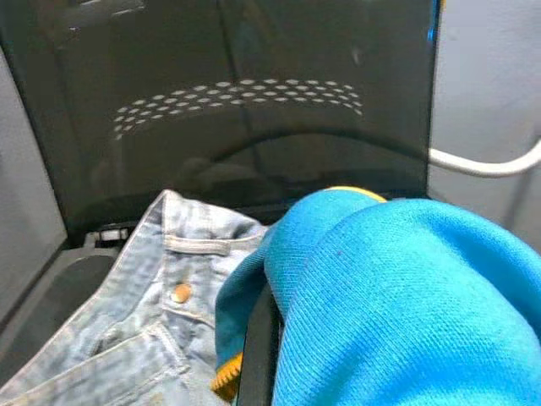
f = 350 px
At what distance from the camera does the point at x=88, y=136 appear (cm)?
About 35.4 centimetres.

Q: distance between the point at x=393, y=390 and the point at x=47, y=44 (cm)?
I'd say 38.9 centimetres.

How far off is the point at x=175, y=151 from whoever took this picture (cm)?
38.0 centimetres, roughly.

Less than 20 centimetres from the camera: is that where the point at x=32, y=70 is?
No.

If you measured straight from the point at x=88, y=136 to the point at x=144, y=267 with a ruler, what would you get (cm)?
~14.8 centimetres

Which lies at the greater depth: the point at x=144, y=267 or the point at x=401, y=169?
The more distant is the point at x=401, y=169.

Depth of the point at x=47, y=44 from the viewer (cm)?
Maybe 31.6 centimetres.

